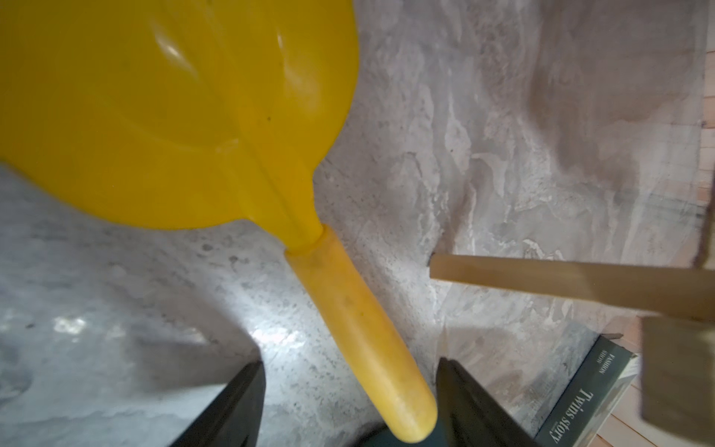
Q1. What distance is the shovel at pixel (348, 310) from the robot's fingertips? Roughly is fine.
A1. The fingertips are 3 cm from the shovel at pixel (348, 310).

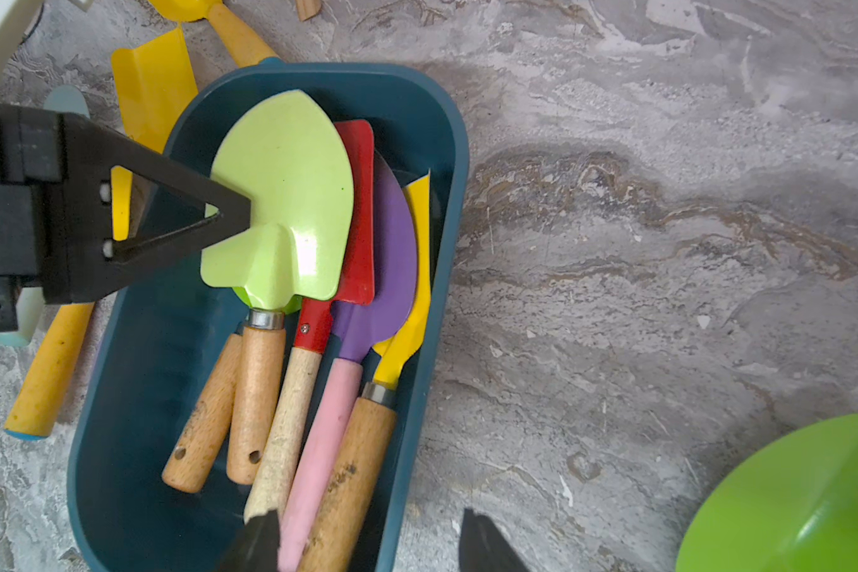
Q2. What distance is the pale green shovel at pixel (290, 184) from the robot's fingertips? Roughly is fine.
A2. The fingertips are 16 cm from the pale green shovel at pixel (290, 184).

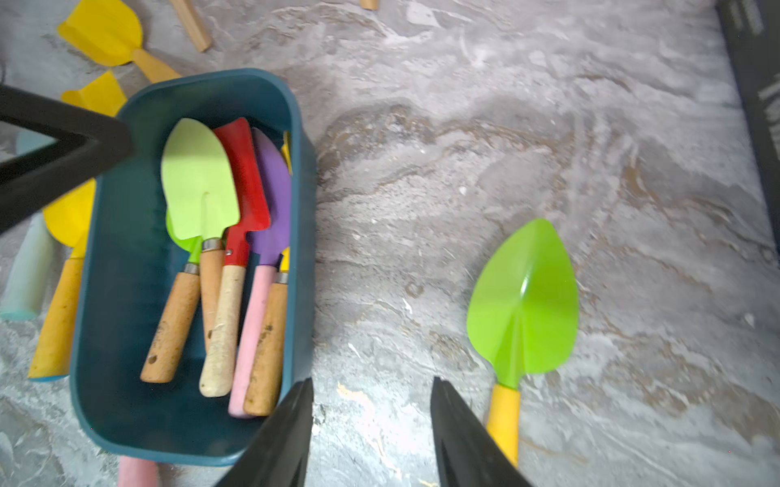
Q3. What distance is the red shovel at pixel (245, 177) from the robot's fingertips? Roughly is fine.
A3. The fingertips are 20 cm from the red shovel at pixel (245, 177).

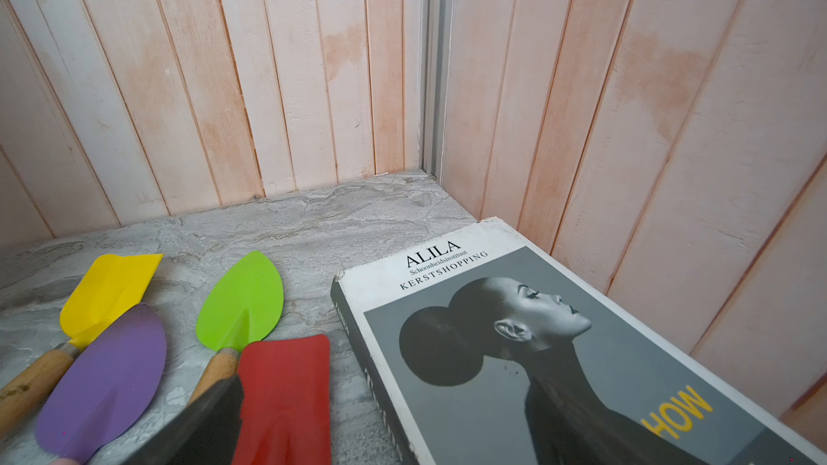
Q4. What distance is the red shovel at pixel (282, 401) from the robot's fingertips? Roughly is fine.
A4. The fingertips are 15 cm from the red shovel at pixel (282, 401).

